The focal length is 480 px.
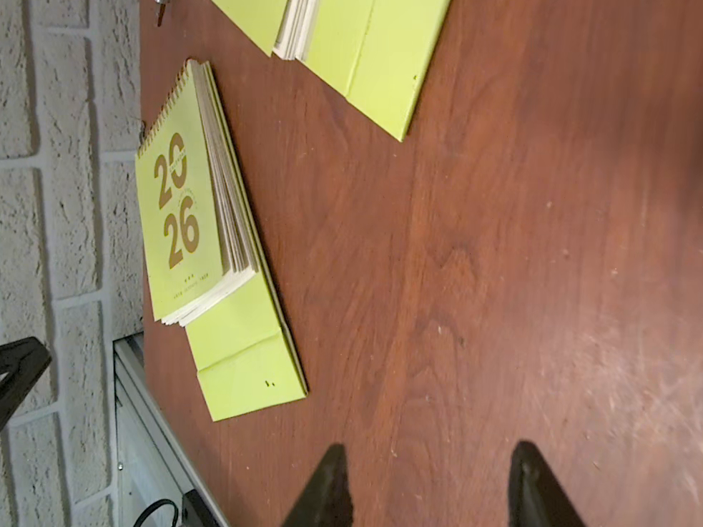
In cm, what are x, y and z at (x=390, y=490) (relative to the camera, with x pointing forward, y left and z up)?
(25.0, -2.1, -10.2)

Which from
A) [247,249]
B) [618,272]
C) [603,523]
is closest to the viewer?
[618,272]

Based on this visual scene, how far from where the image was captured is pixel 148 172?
0.418 m

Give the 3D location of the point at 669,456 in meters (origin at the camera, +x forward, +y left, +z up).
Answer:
(0.137, -0.095, -0.054)

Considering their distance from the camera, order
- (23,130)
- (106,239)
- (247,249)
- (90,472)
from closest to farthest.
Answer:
(247,249) → (23,130) → (106,239) → (90,472)

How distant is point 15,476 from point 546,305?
0.681m

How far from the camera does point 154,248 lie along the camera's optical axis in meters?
0.418

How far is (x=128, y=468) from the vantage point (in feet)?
2.156

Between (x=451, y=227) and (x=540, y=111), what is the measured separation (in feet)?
0.186

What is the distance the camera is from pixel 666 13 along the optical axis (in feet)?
0.367

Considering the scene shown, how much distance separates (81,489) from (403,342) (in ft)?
2.103

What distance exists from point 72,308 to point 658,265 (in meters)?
0.606

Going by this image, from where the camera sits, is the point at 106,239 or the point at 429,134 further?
the point at 106,239

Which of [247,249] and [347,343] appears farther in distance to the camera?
[247,249]

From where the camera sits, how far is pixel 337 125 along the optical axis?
0.231 meters

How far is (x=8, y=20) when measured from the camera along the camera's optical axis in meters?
0.448

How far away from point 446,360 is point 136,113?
46.3cm

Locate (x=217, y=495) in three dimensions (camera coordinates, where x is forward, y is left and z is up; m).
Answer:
(0.450, 0.105, -0.175)

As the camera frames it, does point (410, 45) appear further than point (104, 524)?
No

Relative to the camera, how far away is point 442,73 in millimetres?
175

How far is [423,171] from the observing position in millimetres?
193

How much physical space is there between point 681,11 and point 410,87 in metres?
0.101

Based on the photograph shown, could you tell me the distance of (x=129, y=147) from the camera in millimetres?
551
